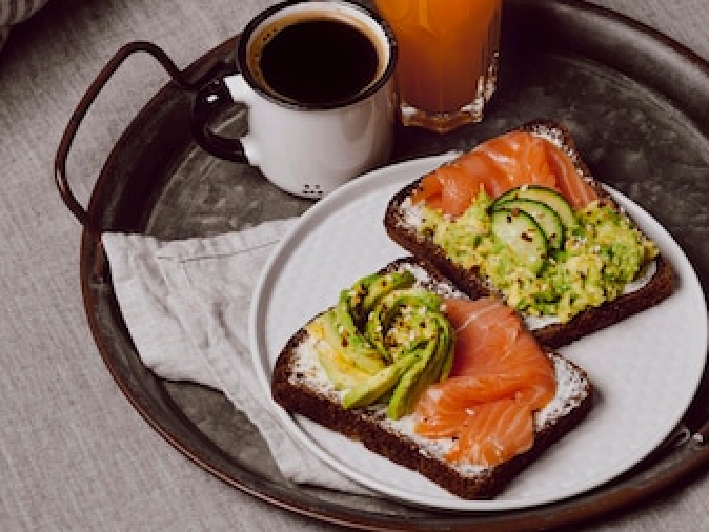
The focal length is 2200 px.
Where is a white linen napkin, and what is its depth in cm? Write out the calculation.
Position in the image: (209, 324)
Endpoints: (142, 234), (322, 486)
Size in the image = √((322 - 142)² + (486 - 234)²) = 310 px
True size ≈ 14.8 cm
Depth = focal length × true size / size in the image = 2200 × 14.8 / 310 = 105.0 cm
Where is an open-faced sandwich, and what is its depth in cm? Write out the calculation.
Position in the image: (432, 381)
Endpoints: (293, 339), (575, 423)
Size in the image = √((575 - 293)² + (423 - 339)²) = 294 px
True size ≈ 13.3 cm
Depth = focal length × true size / size in the image = 2200 × 13.3 / 294 = 99.5 cm
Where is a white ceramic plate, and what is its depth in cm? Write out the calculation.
Position in the image: (609, 358)
Endpoints: (259, 282), (684, 413)
Size in the image = √((684 - 259)² + (413 - 282)²) = 445 px
True size ≈ 20.9 cm
Depth = focal length × true size / size in the image = 2200 × 20.9 / 445 = 103.3 cm
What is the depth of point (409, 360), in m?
0.98
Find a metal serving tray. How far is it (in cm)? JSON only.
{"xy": [619, 139], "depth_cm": 113.7}
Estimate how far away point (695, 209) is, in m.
1.11
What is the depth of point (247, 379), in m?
1.03
